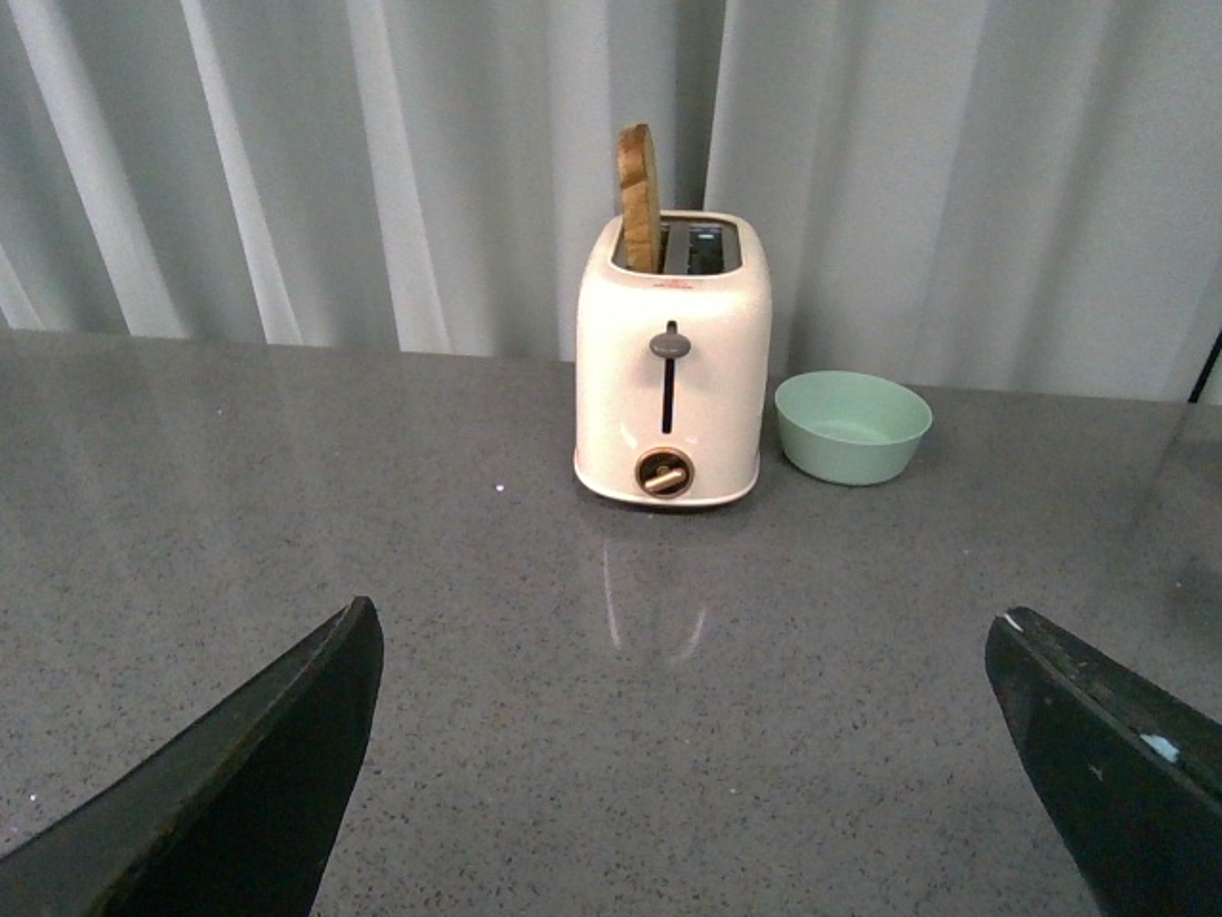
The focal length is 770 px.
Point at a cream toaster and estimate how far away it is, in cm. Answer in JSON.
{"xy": [673, 342], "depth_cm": 44.9}
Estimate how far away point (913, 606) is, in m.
0.463
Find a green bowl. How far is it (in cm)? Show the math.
Location: (837, 444)
Edges: (779, 427), (928, 427)
Apparent size = 928 - 779 = 149 px
True size ≈ 11.0 cm
Depth = focal length * true size / apparent size = 770 * 11.0 / 149 = 56.8 cm
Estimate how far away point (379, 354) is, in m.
0.810
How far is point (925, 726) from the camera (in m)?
0.384
